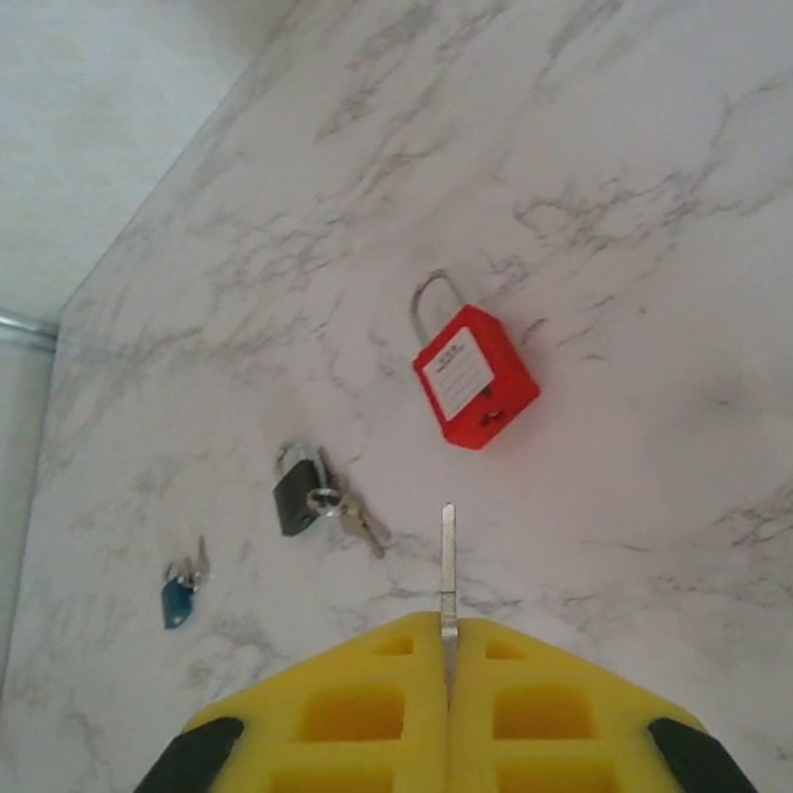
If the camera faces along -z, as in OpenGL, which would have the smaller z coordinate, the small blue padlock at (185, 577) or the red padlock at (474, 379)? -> the small blue padlock
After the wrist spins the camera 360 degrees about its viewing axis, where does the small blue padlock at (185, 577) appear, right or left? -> left
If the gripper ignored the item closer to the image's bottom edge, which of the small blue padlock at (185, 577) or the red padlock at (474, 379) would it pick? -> the red padlock
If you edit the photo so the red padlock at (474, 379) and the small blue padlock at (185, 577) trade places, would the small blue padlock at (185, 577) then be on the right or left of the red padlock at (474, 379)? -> right
